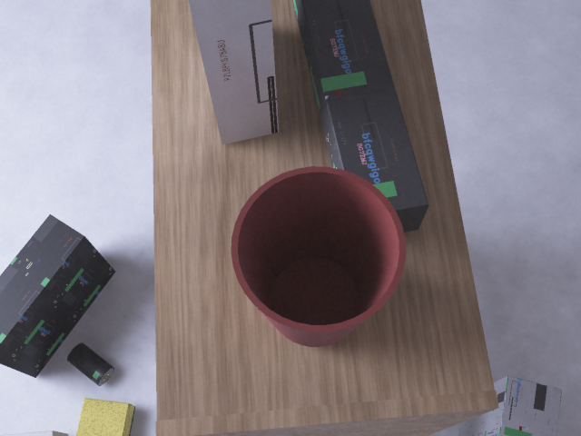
### how much deeper in the frame is point column 473, row 231 than the cup at pixel column 318, row 252
27.1 in

### how much deeper in the frame is the battery at pixel column 90, row 363 than point column 438, row 364
23.7 in

### how much deeper in the frame is point column 46, row 47 than point column 403, row 330
32.7 in

### Estimate depth: the box at pixel column 47, row 294.
35.8 in

